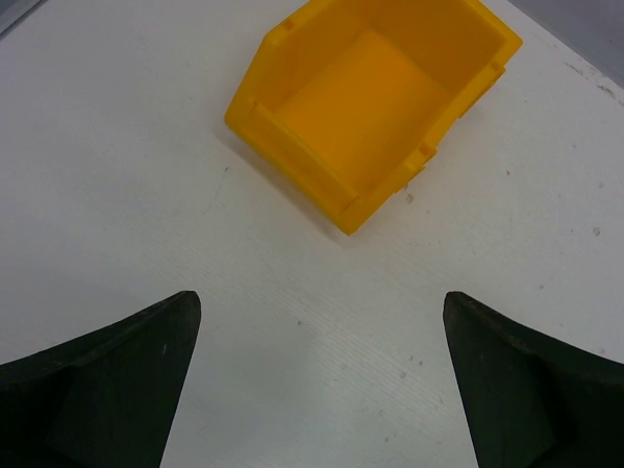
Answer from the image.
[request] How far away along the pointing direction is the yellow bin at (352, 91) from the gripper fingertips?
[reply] 0.242 metres
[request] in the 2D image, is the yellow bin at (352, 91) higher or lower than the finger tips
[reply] Higher
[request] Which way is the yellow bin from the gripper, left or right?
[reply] Right
